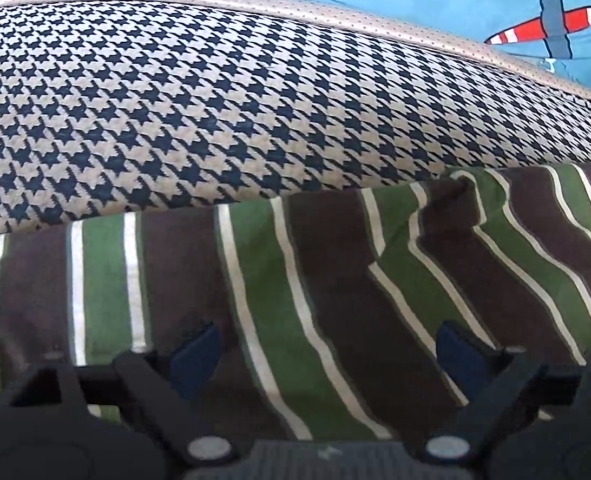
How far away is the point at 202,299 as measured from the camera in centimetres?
17.8

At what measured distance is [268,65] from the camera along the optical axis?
301 mm

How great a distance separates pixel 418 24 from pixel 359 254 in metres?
0.335

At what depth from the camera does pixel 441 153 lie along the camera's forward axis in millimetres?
276

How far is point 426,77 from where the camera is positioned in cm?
33.8

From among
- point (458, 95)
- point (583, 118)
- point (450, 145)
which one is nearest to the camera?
point (450, 145)

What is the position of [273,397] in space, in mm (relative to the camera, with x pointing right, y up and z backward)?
(-10, -65, -157)

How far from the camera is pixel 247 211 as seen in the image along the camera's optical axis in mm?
206

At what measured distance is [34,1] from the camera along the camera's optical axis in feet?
1.080

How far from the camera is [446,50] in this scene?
38.6cm

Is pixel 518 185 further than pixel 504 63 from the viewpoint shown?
No

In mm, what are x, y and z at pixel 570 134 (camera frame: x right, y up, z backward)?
(284, 110, -339)

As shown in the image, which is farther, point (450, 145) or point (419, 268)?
point (450, 145)

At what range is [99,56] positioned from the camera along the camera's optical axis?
0.280m

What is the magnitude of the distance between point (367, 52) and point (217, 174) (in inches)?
8.24

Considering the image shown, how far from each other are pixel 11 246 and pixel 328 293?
0.536ft

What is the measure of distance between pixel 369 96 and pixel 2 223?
276 mm

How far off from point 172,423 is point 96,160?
204mm

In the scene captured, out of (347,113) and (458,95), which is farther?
(458,95)

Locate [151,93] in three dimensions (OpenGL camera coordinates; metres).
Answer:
(-0.105, 0.103, -0.263)

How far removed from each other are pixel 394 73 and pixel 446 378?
0.267m

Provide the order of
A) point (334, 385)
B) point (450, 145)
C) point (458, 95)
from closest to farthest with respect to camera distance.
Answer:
point (334, 385)
point (450, 145)
point (458, 95)

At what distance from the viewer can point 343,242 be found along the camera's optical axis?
203 mm
